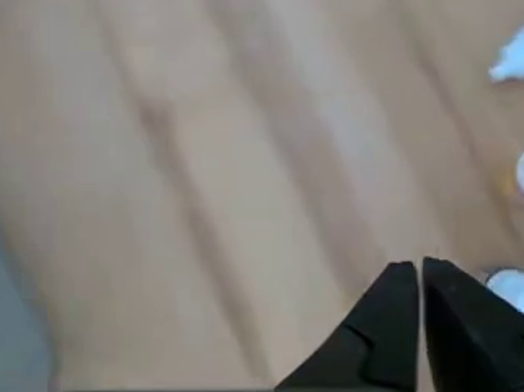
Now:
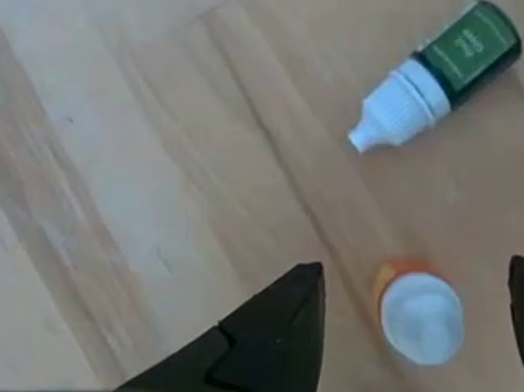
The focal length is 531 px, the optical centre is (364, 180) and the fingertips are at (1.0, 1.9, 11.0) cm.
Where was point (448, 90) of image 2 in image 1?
out of view
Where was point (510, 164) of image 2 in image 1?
out of view
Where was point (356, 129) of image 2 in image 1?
[495, 66]
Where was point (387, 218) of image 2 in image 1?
[513, 127]
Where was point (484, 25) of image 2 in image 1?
out of view
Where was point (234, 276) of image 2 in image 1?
[405, 163]
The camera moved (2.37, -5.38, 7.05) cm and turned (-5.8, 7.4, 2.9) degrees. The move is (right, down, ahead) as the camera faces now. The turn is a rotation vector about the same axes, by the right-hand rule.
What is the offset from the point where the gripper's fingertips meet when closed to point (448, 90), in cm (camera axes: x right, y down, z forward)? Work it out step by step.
Match in image 1: out of view, so can't triangulate
Estimated depth ≈ 12.7 cm
Right of the camera = (x − centre x) × depth ÷ focal length = (448 − 364) × 12.7 ÷ 531 = 2.0 cm
Down from the camera = (y − centre y) × depth ÷ focal length = (90 − 180) × 12.7 ÷ 531 = -2.2 cm
Offset = (right, down, depth) − fingertips = (2.0, -2.2, 12.7) − (1.0, 1.9, 11.0) = (1.0, -4.1, 1.7) cm
If I closed now, would that point be between the fingertips? no
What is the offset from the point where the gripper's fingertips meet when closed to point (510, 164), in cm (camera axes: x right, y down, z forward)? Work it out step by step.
Match in image 1: out of view, so can't triangulate
Estimated depth ≈ 14.4 cm
Right of the camera = (x − centre x) × depth ÷ focal length = (510 − 364) × 14.4 ÷ 531 = 4.0 cm
Down from the camera = (y − centre y) × depth ÷ focal length = (164 − 180) × 14.4 ÷ 531 = -0.4 cm
Offset = (right, down, depth) − fingertips = (4.0, -0.4, 14.4) − (1.0, 1.9, 11.0) = (3.0, -2.3, 3.4) cm
If I closed now, would that point be between the fingertips? no
